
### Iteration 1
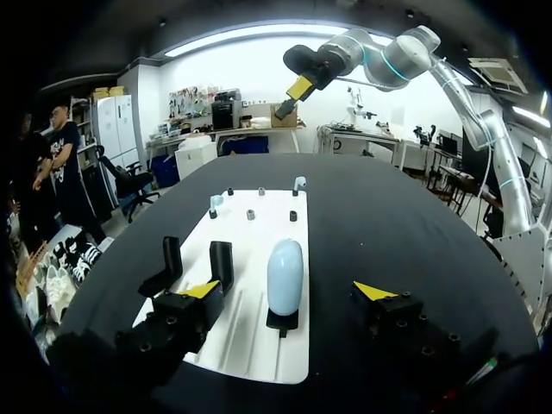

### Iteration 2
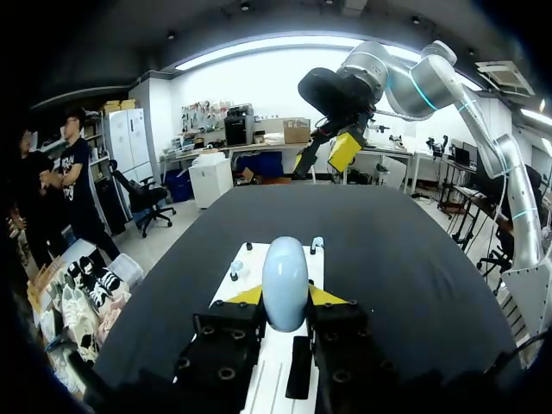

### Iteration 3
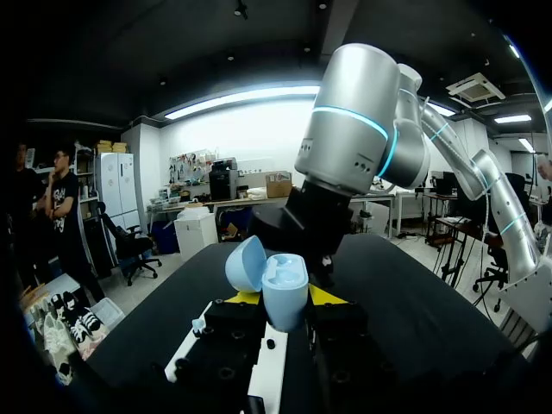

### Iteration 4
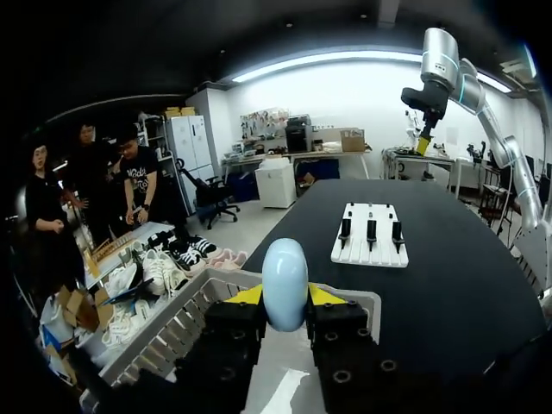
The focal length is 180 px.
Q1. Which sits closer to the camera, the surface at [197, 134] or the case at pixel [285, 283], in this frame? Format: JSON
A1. {"result": "case at pixel [285, 283]"}

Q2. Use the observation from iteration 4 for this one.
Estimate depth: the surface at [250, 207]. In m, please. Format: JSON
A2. {"result_m": 2.98}

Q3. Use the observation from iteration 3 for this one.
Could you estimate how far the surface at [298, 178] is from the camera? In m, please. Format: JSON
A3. {"result_m": 3.02}

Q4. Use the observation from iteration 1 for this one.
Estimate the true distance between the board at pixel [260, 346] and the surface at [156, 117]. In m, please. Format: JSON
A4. {"result_m": 4.13}

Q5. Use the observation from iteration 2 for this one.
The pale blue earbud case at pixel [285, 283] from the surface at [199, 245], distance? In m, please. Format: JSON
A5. {"result_m": 0.36}

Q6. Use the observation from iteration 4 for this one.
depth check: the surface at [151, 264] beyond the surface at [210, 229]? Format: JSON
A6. {"result": false}

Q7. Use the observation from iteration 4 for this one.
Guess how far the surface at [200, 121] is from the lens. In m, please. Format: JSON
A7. {"result_m": 2.96}

